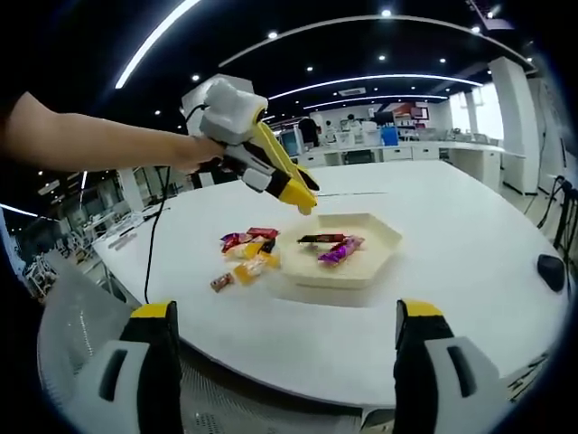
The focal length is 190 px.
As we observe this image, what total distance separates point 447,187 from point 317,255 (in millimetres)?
534

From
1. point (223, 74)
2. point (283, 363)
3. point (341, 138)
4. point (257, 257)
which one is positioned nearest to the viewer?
point (283, 363)

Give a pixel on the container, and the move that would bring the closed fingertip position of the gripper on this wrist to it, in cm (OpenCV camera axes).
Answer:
(384, 247), offset (15.4, -0.9, 16.1)

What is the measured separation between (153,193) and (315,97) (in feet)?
18.910

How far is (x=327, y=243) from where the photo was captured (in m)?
0.348

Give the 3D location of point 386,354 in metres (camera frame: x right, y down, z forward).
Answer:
(0.100, 0.134, 0.133)

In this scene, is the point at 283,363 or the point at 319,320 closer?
the point at 283,363

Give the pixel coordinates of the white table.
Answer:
(469,271)

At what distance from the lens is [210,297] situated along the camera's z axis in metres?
0.277

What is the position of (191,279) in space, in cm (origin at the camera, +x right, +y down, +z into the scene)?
(-18.9, 12.0, 33.2)

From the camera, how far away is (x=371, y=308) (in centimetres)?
19.5

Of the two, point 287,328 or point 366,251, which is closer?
point 287,328

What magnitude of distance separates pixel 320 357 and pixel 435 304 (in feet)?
0.500

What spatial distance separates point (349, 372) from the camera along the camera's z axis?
0.428 feet

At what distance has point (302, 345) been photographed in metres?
0.173

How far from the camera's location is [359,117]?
16.112ft

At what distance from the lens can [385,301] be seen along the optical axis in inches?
7.79

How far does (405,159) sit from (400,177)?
68.10 inches

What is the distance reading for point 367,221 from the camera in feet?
1.166
